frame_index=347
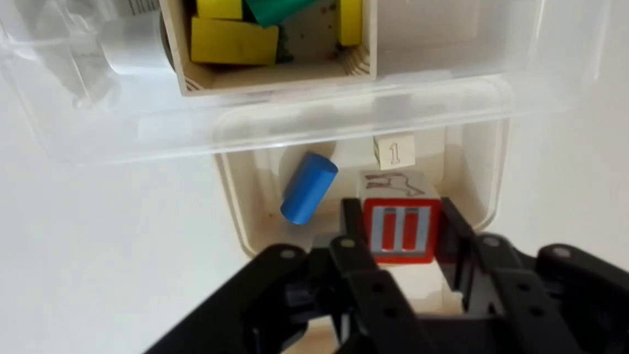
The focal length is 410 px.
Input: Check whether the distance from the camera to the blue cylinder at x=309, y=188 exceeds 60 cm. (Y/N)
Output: N.
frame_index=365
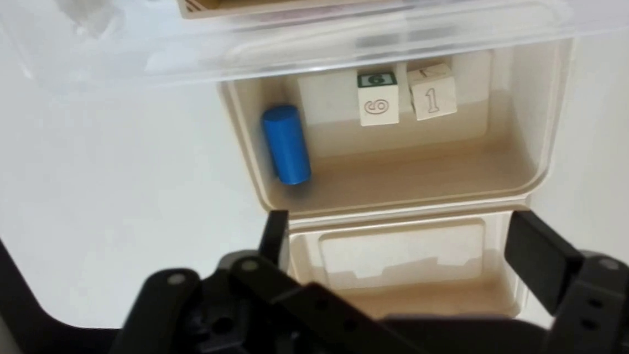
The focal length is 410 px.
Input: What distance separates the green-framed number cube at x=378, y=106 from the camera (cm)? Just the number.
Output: 33.4
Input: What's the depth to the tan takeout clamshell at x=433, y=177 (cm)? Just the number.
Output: 36.2
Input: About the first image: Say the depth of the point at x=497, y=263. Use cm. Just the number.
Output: 11.4
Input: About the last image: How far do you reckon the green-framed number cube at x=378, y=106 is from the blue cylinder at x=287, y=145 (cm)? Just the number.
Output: 8.1
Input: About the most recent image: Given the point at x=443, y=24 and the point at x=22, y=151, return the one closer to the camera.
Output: point at x=443, y=24
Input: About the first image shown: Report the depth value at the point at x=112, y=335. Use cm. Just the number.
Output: 46.8
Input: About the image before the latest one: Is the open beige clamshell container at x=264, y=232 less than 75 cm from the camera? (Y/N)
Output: Y.
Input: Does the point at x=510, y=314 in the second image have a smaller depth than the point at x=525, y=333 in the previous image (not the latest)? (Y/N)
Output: N.
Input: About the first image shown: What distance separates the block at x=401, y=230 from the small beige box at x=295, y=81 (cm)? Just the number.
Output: 15.9
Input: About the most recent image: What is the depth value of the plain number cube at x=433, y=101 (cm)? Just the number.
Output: 33.5
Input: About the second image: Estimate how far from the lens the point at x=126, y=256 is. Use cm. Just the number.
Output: 45.0
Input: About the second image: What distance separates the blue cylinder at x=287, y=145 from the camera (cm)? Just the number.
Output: 34.0
